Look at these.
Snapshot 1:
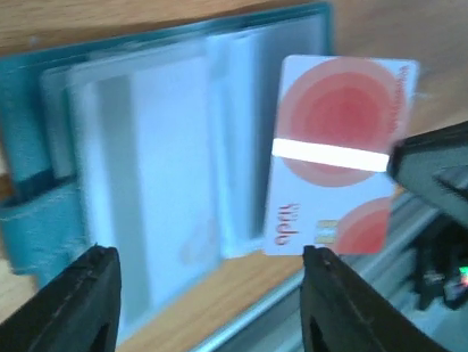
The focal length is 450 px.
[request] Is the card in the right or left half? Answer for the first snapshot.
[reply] right
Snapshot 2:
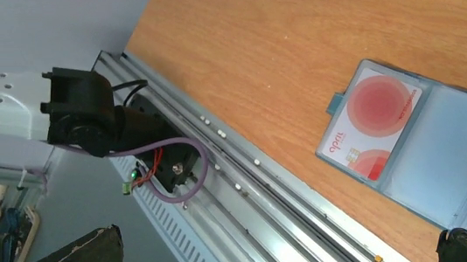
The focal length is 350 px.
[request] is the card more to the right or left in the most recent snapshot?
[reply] right
